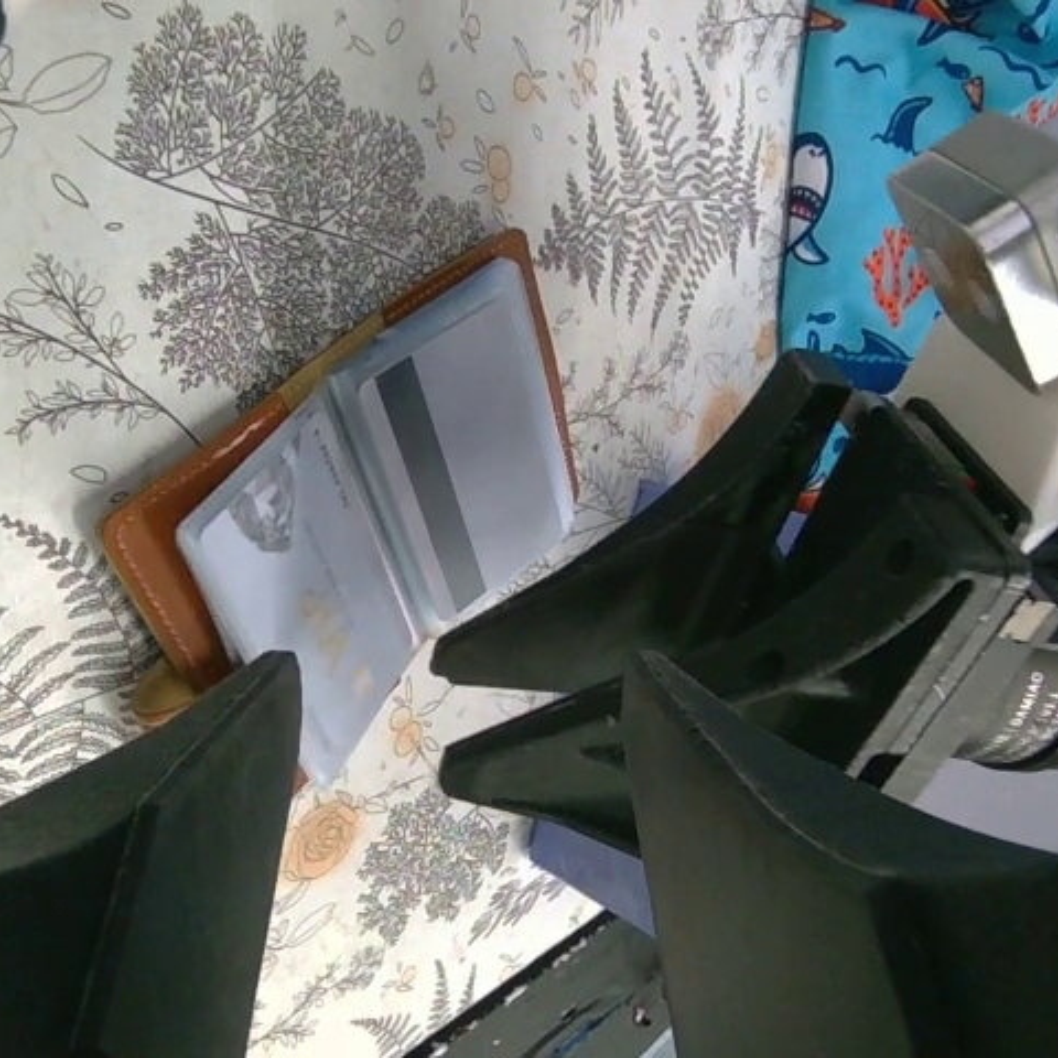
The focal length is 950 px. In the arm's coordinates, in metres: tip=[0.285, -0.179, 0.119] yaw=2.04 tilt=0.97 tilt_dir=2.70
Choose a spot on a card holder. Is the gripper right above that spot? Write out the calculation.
Card holder: pixel (139, 527)
Spot straight below the gripper: (136, 526)
Offset right in the picture ≈ 0.001 m
Offset up in the picture ≈ 0.000 m
Picture right, in the arm's axes = (cos(yaw), sin(yaw)) = (cos(2.04), sin(2.04)) = (-0.452, 0.892)
Picture up, in the arm's axes = (-sin(yaw), cos(yaw)) = (-0.892, -0.452)
Move = offset right · picture right + offset up · picture up = 0.001 · (-0.452, 0.892) + 0.000 · (-0.892, -0.452) = (0.000, 0.001) m
Target = tip + move = (0.285, -0.179) + (0.000, 0.001) = (0.285, -0.178) m
Distance to move = √(0.000² + 0.001²) = 0.001 m
Lined up (within 0.02 m)? 0.001 < 0.02, so yes
